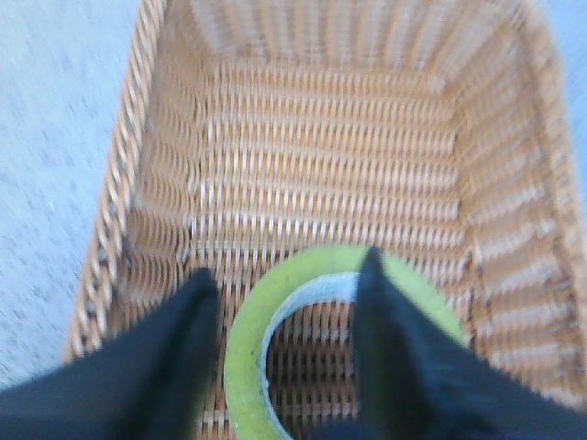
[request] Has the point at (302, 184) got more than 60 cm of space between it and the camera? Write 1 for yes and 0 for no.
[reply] 0
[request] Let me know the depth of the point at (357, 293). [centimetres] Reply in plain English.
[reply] Looks like 12.5 cm.
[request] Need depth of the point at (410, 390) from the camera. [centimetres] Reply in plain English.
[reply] Roughly 7.9 cm.
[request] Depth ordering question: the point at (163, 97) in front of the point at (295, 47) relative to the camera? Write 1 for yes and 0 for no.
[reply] 1
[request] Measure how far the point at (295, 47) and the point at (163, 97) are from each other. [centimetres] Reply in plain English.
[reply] Straight line: 10.6 cm.
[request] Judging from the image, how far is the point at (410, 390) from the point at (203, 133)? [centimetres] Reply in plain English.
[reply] Close to 24.0 cm.
